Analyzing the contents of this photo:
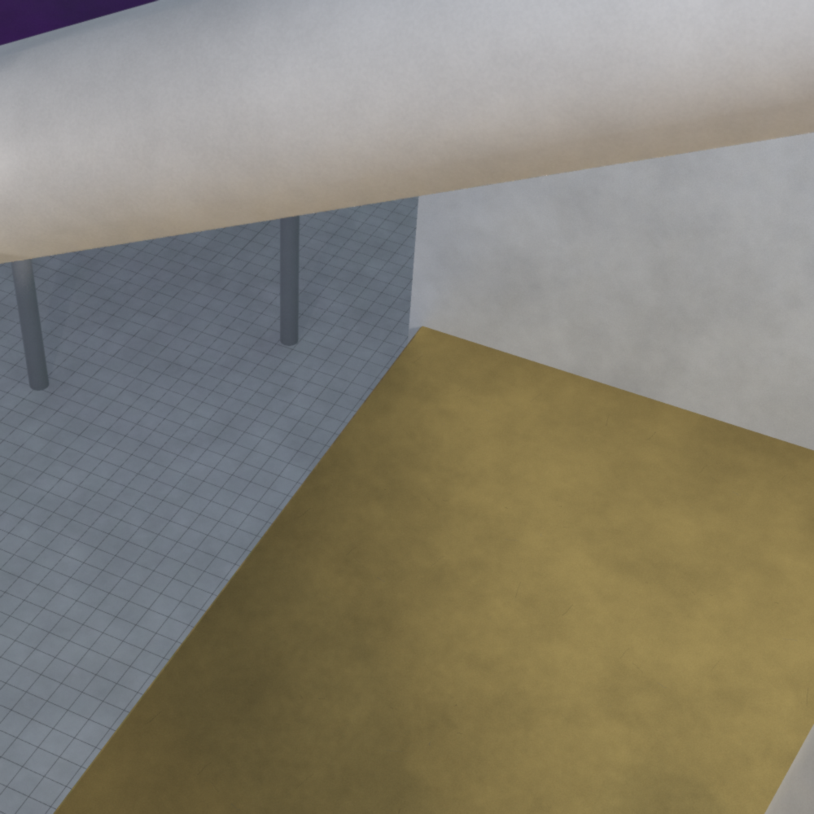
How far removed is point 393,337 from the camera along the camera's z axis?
216.5 cm

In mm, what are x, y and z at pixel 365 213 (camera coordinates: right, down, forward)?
(-72, -338, 2430)

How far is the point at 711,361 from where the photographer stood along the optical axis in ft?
3.39

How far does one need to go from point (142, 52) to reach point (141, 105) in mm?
14

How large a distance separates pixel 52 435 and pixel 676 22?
176.5cm

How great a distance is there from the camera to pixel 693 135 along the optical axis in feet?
0.97

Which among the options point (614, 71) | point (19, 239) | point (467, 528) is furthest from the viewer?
point (467, 528)

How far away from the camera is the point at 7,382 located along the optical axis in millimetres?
2030

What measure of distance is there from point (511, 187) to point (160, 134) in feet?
2.26

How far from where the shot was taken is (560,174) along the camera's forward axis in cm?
99.3

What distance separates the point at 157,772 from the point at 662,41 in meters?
0.62

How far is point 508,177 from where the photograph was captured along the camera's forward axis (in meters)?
0.33

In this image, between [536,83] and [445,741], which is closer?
[536,83]

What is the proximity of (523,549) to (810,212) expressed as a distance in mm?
297

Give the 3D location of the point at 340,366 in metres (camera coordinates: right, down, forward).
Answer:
(-0.100, -0.061, 2.102)

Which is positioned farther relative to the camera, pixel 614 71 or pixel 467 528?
pixel 467 528

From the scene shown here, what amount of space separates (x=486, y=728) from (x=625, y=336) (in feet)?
1.15

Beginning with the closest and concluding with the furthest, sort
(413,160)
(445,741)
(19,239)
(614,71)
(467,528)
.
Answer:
(614,71) < (413,160) < (19,239) < (445,741) < (467,528)

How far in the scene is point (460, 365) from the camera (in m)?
1.09

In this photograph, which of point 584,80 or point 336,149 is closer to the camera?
point 584,80

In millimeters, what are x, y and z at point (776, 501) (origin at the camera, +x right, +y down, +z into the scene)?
(265, 68, 996)

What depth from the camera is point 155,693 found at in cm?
83.6

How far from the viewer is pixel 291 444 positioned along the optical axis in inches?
77.26
